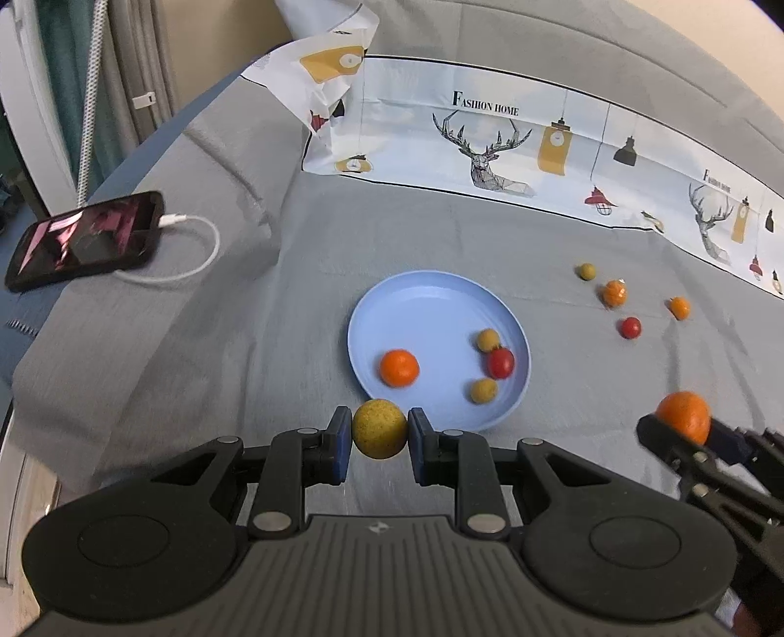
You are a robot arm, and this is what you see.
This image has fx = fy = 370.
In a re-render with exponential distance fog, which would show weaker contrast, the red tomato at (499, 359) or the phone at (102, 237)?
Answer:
The red tomato.
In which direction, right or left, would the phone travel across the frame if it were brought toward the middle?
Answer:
Right.
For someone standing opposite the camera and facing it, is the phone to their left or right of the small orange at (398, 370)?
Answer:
Right.
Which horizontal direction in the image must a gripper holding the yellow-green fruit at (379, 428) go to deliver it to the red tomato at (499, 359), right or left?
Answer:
Right.
